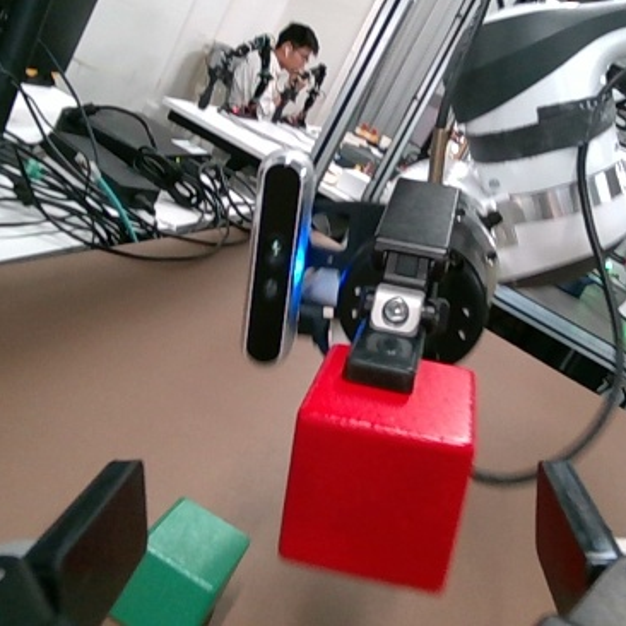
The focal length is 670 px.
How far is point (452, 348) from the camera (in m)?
0.369
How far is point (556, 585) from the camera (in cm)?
13.2
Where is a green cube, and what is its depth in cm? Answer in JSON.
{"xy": [192, 558], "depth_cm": 35.6}
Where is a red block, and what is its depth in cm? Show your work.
Pixel: (382, 459)
Opposite edges: (359, 575), (394, 392)
Size in pixels = √((394 - 359)² + (575 - 392)²) = 186 px
True size ≈ 7.1 cm
Depth = focal length × true size / size in pixels = 670 × 7.1 / 186 = 25.6 cm
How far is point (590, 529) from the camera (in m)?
0.118
